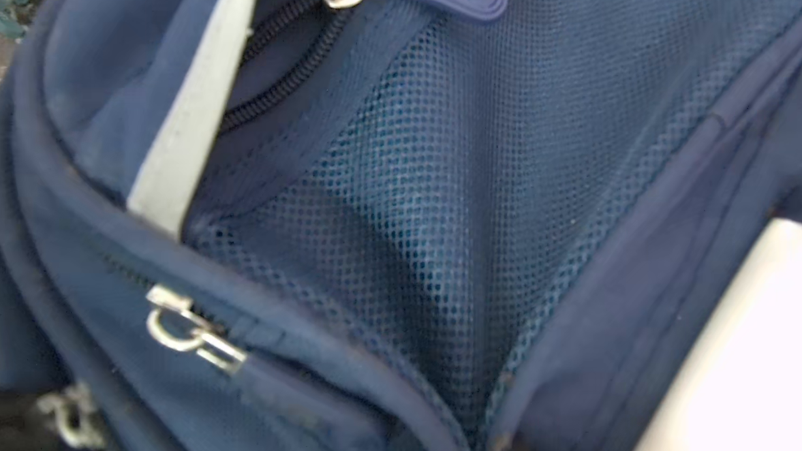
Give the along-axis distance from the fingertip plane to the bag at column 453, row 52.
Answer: 0.054 metres
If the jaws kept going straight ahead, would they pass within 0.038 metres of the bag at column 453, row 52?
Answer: no
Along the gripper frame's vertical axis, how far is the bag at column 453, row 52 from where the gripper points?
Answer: up: 0.060 metres
